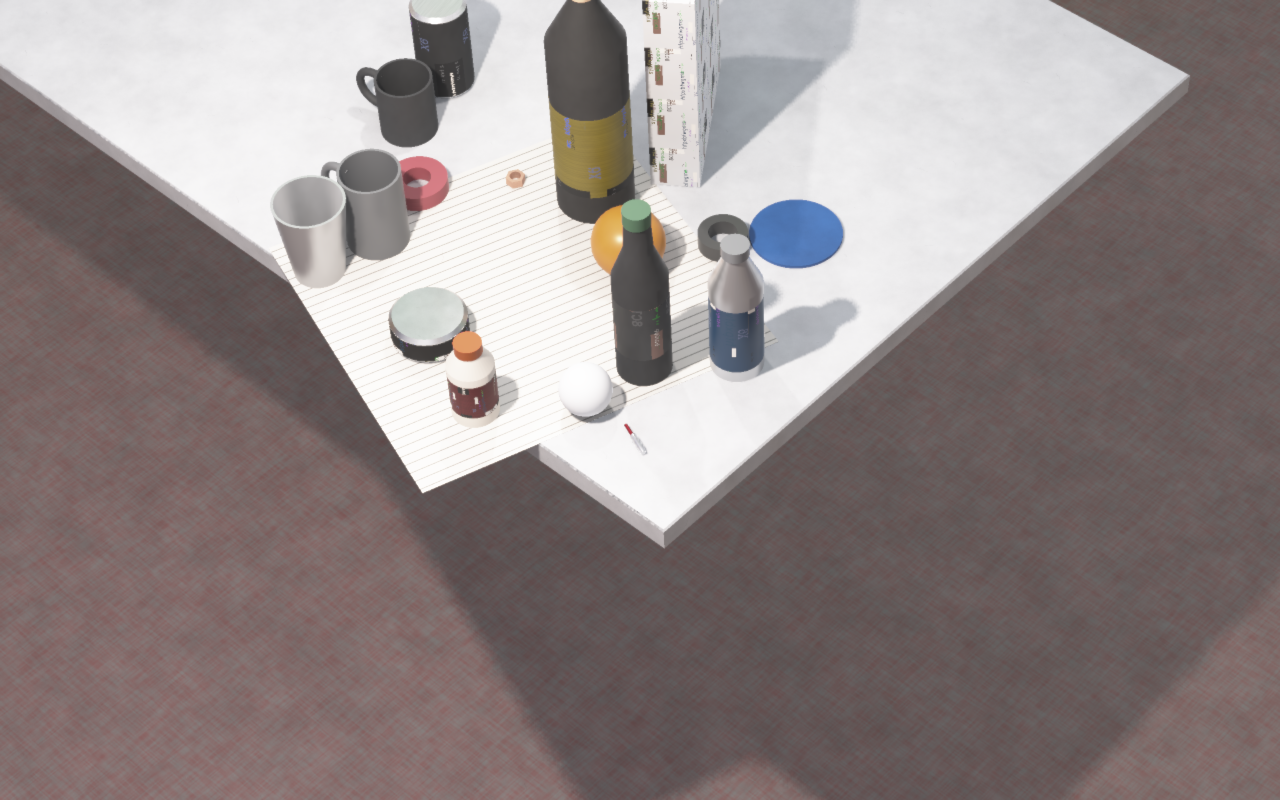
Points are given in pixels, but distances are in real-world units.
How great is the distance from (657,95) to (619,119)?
61mm

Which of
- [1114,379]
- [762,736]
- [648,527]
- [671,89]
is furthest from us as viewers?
[1114,379]

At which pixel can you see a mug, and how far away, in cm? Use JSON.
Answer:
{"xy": [402, 101], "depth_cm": 310.7}

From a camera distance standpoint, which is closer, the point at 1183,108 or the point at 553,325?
the point at 553,325

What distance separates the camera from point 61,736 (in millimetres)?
3640

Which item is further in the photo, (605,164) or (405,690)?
(405,690)

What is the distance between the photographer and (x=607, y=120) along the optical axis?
116.41 inches

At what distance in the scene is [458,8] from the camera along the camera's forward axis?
313.1 cm

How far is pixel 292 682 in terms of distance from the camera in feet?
12.084

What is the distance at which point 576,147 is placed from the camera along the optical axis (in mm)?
2984

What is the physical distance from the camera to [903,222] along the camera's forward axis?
305.2 centimetres

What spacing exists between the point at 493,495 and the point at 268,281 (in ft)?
1.825

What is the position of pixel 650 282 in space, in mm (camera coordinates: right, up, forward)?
(11, 119, 2797)

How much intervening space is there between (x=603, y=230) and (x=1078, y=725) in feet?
3.480

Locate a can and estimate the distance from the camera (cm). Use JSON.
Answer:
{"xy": [443, 44], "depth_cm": 314.6}

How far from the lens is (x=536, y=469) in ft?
12.832

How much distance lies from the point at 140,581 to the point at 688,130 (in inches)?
47.22

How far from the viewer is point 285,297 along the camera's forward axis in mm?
4152

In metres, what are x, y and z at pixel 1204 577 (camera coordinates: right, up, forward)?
(0.763, -0.240, 3.741)
